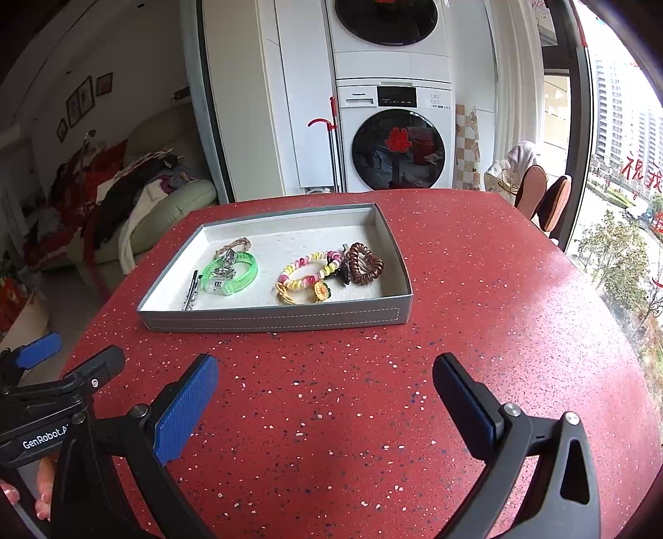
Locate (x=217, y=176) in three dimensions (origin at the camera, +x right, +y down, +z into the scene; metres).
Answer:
(-0.517, -0.519, 1.085)

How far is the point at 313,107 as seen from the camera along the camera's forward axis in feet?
3.529

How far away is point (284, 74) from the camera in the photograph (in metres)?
0.968

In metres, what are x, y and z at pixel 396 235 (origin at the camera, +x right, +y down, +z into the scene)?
(0.106, -0.070, 0.358)

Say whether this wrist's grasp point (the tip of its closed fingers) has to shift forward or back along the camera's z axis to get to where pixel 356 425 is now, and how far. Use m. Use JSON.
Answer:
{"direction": "forward", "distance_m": 0.031}

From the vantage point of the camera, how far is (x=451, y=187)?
4.014ft

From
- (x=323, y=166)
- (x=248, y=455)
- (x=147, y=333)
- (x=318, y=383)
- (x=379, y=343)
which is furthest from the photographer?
(x=323, y=166)

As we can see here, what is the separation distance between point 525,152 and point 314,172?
107.8cm

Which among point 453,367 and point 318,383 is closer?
point 453,367

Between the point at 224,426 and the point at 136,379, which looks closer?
the point at 224,426

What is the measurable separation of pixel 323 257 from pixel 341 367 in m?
0.145

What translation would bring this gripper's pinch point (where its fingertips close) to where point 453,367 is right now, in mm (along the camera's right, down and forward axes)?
(50, -3, -41)

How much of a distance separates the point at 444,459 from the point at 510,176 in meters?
1.087

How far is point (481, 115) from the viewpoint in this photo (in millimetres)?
1009

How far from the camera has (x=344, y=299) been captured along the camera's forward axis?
0.260 meters

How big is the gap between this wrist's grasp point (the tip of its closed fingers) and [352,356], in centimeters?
8.6

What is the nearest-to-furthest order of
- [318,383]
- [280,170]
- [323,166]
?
[318,383]
[280,170]
[323,166]

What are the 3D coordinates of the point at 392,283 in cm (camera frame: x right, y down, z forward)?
(7.2, 0.0, 26.5)

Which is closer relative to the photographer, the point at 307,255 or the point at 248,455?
the point at 248,455

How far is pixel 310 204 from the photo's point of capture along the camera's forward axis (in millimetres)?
489

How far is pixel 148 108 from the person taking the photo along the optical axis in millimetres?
1438

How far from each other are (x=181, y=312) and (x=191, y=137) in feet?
4.800

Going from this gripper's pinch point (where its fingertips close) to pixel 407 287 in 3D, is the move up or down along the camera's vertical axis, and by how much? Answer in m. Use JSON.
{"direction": "up", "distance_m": 0.033}

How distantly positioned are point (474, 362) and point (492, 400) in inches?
5.50

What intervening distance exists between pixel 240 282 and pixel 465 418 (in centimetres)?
26.1

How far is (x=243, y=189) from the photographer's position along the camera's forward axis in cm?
111.4

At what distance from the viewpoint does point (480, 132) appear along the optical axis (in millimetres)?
1066
